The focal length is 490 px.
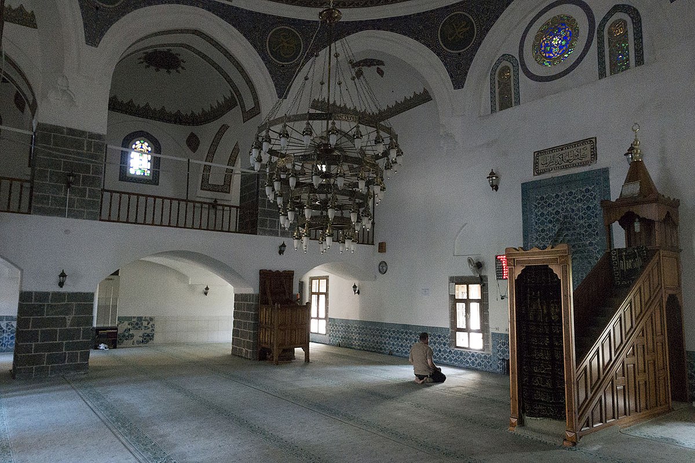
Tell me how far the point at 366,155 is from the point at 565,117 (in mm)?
3213

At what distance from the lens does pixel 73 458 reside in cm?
352

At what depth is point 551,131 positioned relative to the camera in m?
7.07

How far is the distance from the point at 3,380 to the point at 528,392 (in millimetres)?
6229

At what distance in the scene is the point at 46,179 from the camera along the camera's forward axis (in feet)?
21.8

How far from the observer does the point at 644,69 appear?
610 cm

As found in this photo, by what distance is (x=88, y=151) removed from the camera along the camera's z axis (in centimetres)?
698

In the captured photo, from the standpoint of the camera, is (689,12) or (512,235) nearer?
(689,12)

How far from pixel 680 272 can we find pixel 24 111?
1106 cm

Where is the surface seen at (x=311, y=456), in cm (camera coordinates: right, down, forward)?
(-26, 164, 359)

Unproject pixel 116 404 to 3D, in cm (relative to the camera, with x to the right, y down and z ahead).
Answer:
(-240, 180, 514)

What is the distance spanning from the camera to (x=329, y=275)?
11.3 metres

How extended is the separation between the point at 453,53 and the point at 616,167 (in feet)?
11.1

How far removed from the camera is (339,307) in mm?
10914

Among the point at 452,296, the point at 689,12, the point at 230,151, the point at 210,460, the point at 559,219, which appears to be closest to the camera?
the point at 210,460

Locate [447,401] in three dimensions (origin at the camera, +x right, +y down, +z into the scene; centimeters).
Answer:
(112, 190, 549)

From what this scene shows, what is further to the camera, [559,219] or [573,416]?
[559,219]

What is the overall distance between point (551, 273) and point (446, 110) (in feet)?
15.4

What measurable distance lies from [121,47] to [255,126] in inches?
97.2

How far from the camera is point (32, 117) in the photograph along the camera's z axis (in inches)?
341

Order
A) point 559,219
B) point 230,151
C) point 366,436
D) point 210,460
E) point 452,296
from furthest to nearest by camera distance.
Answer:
1. point 230,151
2. point 452,296
3. point 559,219
4. point 366,436
5. point 210,460

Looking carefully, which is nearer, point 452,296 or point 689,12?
point 689,12

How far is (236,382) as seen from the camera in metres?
6.42
